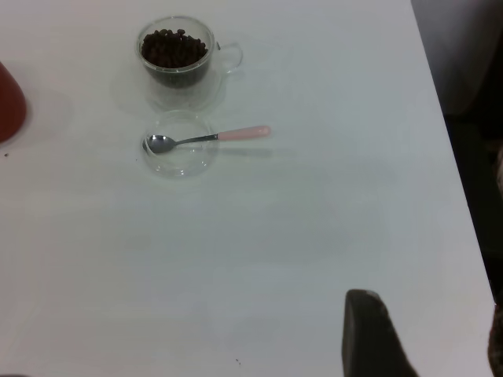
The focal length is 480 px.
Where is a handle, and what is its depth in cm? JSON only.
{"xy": [259, 131], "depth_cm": 56.0}
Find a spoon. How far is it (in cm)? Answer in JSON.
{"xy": [159, 144], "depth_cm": 55.2}
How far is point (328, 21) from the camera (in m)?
0.650
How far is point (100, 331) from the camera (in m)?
0.455
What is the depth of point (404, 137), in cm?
56.6
